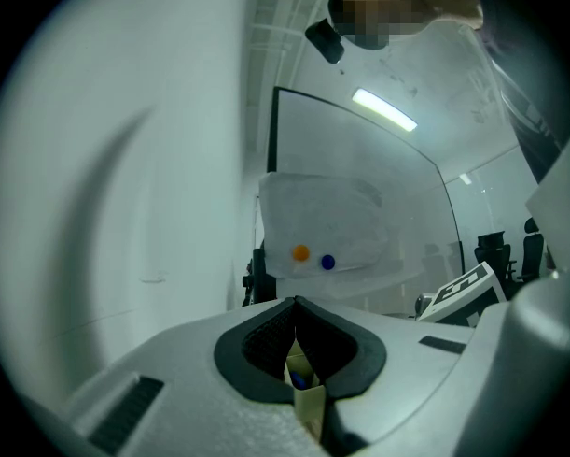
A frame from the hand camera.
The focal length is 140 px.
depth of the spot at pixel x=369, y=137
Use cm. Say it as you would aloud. forty-three centimetres
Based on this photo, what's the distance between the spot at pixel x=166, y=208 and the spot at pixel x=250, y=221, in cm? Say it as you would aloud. one hundred eighty centimetres
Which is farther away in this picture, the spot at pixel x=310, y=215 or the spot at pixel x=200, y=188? the spot at pixel x=200, y=188
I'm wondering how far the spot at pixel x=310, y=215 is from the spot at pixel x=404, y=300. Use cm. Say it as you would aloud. thirty-six centimetres
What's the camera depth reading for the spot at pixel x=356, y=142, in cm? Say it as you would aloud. thirty-nine centimetres
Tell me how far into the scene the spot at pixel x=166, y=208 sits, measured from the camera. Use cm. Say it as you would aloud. thirty-eight centimetres
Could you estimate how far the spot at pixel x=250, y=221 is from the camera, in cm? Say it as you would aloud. two hundred seventeen centimetres
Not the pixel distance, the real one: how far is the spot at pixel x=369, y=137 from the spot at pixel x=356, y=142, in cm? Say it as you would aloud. eleven centimetres
